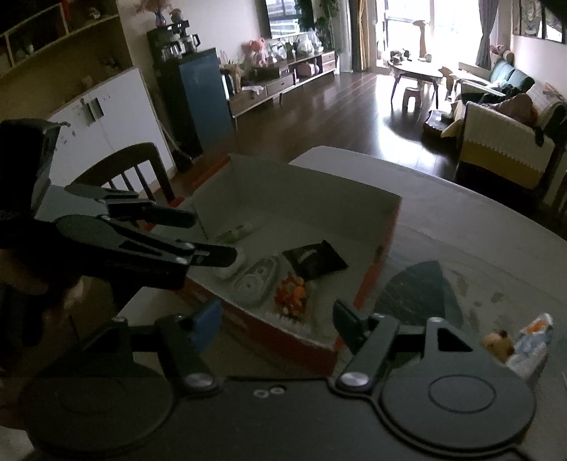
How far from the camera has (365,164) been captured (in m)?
0.538

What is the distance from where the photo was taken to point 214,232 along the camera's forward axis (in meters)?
0.446

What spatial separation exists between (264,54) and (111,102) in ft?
6.589

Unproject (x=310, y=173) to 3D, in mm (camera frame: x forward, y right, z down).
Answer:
(356, 44, -98)

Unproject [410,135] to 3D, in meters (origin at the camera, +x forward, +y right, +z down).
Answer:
(2.123, 1.240, -1.023)

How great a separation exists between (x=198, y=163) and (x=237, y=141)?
17.45 inches

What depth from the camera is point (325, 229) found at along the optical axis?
0.418m

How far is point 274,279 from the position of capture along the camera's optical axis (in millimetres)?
366

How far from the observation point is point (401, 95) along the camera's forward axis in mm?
2825

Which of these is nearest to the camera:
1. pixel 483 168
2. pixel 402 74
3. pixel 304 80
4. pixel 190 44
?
pixel 483 168

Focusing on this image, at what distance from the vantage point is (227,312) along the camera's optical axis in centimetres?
27.9

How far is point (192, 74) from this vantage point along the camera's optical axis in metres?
1.713

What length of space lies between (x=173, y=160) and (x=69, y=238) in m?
2.156

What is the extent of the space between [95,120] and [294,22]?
308.1cm

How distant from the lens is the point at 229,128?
227.7cm

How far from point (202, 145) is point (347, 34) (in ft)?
11.018

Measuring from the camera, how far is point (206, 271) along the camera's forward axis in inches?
15.61

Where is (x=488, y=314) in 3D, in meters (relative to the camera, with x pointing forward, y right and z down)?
(0.280, 0.301, 0.101)

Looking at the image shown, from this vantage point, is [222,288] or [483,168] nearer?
[222,288]

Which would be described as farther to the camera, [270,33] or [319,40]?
[319,40]

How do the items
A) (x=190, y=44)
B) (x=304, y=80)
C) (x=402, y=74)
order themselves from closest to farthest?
1. (x=190, y=44)
2. (x=402, y=74)
3. (x=304, y=80)

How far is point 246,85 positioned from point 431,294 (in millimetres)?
2781
